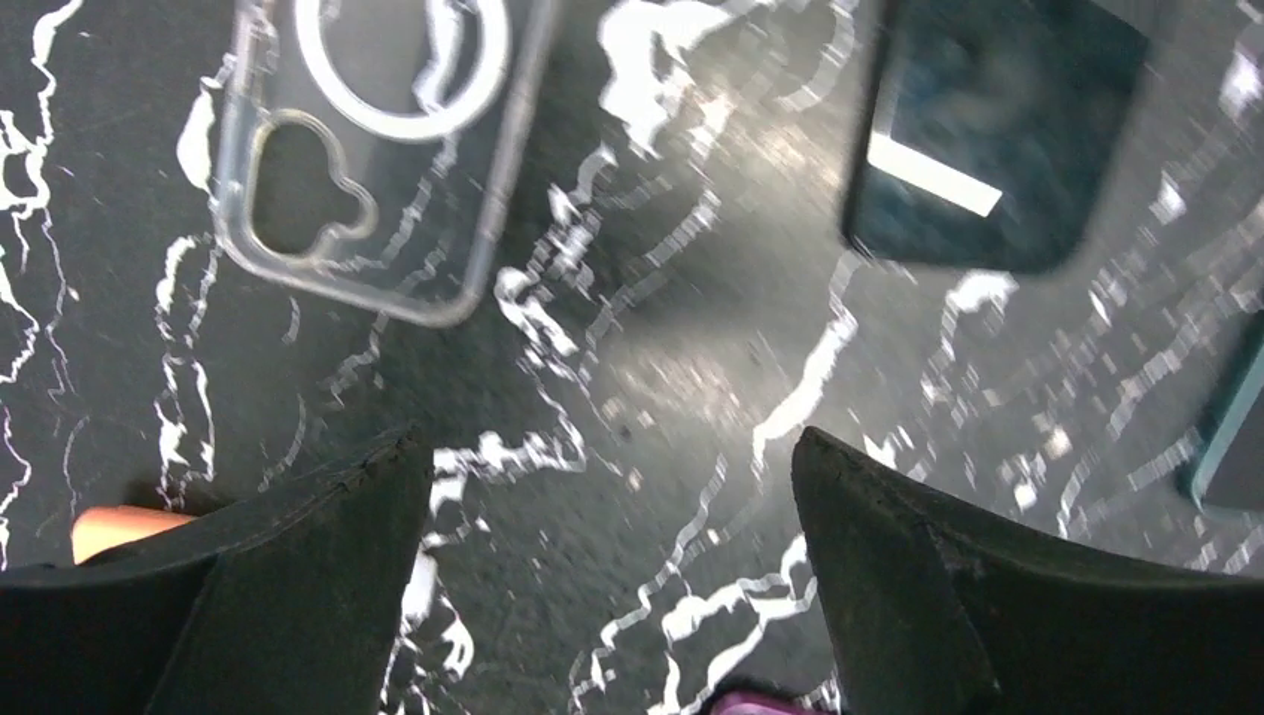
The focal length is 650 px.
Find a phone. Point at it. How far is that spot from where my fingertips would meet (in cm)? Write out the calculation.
Where the fingertips would meet: at (610, 440), depth: about 14.9 cm
Phone: at (1006, 75), depth: about 17.2 cm
Forward = object depth - fingertip depth = 17.2 - 14.9 = 2.3 cm
Right of the fingertips: about 10.6 cm
Down from the fingertips: about -9.5 cm
Distance = sqrt(forward^2 + right^2 + down^2) = sqrt(2.3^2 + 10.6^2 + (-9.5)^2) = 14.4 cm
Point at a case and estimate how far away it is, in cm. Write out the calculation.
Position in the image: (401, 75)
Edges: (223, 129), (517, 166)
Apparent size = sqrt((517 - 223)^2 + (166 - 129)^2) = 296 px
Physical size: about 8.4 cm
Distance = focal length * physical size / apparent size = 650 * 8.4 / 296 = 18.4 cm
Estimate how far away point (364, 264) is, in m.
0.196
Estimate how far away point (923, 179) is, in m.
0.182
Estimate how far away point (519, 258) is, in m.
0.196
